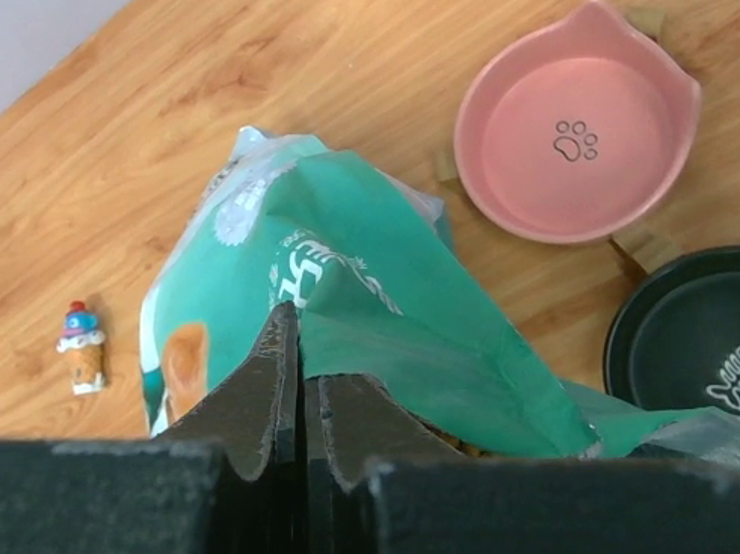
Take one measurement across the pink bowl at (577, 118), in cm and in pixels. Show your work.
Physical size ≈ 12.5 cm
Edge pixels: (498, 56), (650, 207)
Apparent size = √((650 − 498)² + (207 − 56)²) = 214 px
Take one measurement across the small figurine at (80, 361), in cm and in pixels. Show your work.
Physical size ≈ 7.9 cm
Edge pixels: (80, 302), (80, 394)
Apparent size = 394 − 302 = 92 px
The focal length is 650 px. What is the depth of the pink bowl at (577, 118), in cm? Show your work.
Depth = focal length × physical size ÷ apparent size = 650 × 12.5 ÷ 214 = 38.0 cm
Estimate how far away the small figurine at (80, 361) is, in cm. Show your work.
Depth = focal length × physical size ÷ apparent size = 650 × 7.9 ÷ 92 = 55.8 cm
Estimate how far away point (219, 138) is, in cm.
55.0
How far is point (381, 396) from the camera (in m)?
0.095
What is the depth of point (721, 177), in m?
0.369
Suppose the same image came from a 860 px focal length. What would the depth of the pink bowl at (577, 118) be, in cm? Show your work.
Depth = focal length × physical size ÷ apparent size = 860 × 12.5 ÷ 214 = 50.2 cm
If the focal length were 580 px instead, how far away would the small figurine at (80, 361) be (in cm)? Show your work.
Depth = focal length × physical size ÷ apparent size = 580 × 7.9 ÷ 92 = 49.8 cm
